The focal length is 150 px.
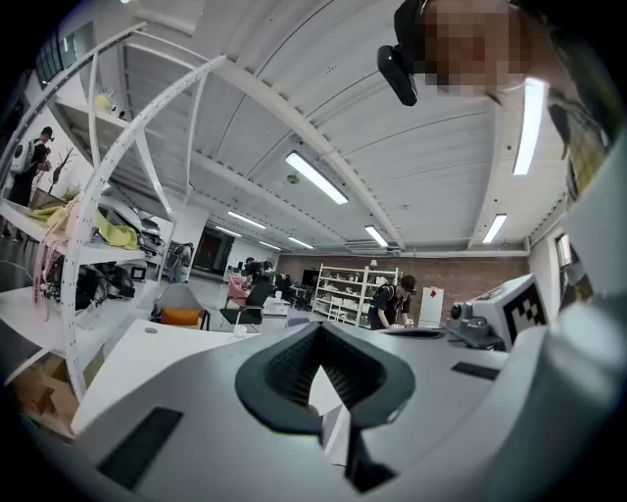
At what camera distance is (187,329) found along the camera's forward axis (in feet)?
1.769

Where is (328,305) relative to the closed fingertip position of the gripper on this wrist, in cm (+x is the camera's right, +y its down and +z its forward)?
(43.7, 195.3, 499.3)

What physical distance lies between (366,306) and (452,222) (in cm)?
323.8

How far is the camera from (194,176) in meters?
2.946

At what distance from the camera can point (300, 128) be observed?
55.33 inches

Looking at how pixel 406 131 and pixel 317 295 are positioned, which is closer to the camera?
pixel 406 131

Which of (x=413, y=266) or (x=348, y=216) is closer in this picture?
(x=348, y=216)

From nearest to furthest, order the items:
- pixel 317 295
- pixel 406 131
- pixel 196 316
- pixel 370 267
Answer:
pixel 196 316 < pixel 406 131 < pixel 370 267 < pixel 317 295

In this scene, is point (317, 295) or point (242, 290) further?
point (317, 295)

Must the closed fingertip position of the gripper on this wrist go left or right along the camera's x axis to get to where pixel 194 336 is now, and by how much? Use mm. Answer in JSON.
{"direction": "left", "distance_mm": 575}

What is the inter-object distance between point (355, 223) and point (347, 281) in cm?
200.2

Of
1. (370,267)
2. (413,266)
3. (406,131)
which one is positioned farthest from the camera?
(370,267)

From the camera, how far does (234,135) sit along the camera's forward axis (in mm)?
1777

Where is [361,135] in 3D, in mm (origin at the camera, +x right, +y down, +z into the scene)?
(555, -1418, 1530)

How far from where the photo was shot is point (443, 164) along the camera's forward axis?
1477 millimetres

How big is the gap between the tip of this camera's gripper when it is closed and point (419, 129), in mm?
2127

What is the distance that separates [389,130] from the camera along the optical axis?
1.350 metres

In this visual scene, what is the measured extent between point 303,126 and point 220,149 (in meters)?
1.727

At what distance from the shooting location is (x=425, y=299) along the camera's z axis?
3193 mm

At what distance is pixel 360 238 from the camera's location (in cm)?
486.0

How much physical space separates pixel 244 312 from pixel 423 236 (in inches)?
179.06

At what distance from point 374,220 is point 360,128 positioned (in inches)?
91.17

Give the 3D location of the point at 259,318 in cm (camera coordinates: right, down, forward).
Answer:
(-84.0, 101.0, 198.1)

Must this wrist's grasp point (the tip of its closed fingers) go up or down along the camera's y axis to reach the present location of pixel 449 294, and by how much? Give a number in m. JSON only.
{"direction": "down", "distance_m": 1.175}

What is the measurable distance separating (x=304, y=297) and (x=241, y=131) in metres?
5.310

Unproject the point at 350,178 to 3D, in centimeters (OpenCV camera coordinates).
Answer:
(51.5, -107.5, 208.7)

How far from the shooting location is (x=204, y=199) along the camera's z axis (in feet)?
12.820
